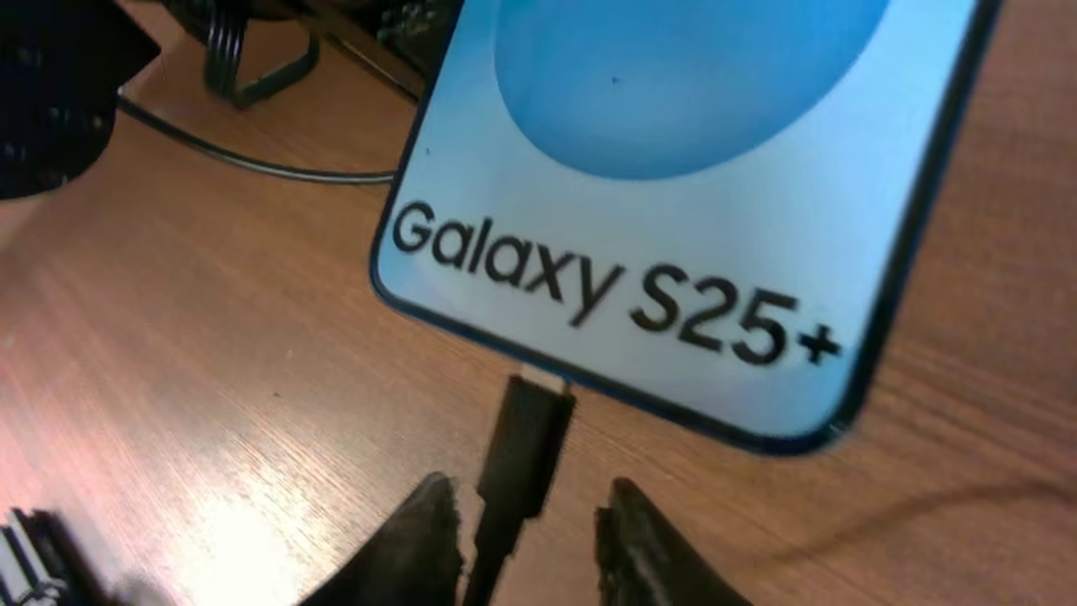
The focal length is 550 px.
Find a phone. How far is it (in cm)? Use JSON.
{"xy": [673, 201], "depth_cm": 7.0}
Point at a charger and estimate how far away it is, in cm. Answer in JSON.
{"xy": [527, 443], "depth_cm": 7.6}
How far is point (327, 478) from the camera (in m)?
0.327
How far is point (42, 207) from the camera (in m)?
0.623
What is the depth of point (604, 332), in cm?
7.0
